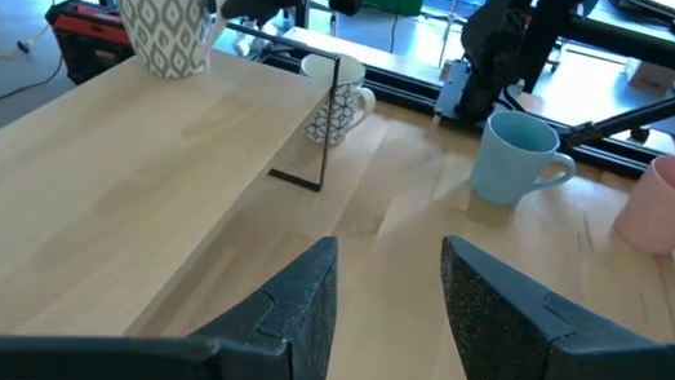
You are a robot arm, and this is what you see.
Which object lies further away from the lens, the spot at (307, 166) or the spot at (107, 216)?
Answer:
The spot at (307, 166)
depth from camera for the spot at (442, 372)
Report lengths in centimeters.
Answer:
About 38.0 centimetres
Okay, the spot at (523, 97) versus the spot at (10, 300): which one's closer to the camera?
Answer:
The spot at (10, 300)
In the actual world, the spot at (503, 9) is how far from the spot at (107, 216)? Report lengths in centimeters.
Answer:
About 52.9 centimetres
